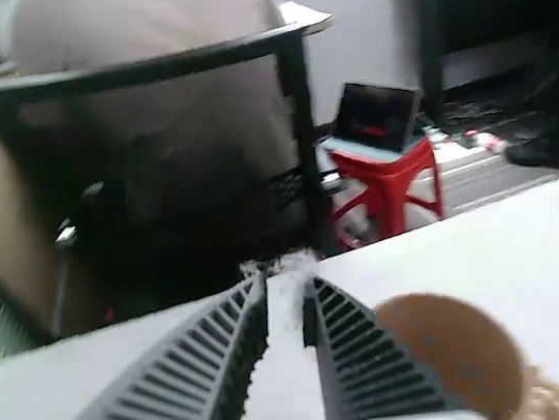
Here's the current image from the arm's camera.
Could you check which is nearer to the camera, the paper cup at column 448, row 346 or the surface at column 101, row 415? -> The surface at column 101, row 415
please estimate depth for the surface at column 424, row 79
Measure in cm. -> 223.3 centimetres
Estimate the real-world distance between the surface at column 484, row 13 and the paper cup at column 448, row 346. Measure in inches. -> 87.8 inches
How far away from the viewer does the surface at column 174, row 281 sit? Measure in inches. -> 33.6 inches
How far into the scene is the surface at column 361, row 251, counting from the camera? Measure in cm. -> 53.1 centimetres
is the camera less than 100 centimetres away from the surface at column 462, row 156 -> No
